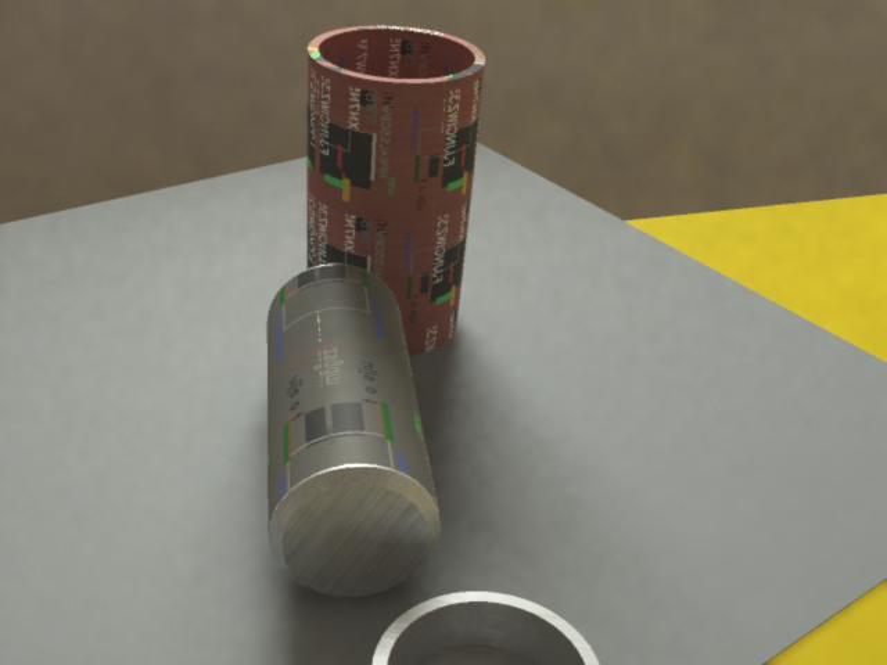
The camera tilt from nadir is 59 degrees.
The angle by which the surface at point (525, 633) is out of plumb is 8 degrees.
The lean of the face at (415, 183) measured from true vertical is 1 degree.
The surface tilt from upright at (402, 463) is 58 degrees.
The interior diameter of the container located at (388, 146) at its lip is 6.2 centimeters.
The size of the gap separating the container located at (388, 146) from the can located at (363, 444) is 1.0 centimeters.
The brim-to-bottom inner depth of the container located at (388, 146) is 11.6 centimeters.
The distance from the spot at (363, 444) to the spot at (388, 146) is 13.7 centimeters.
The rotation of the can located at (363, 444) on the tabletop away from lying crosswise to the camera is 82 degrees.
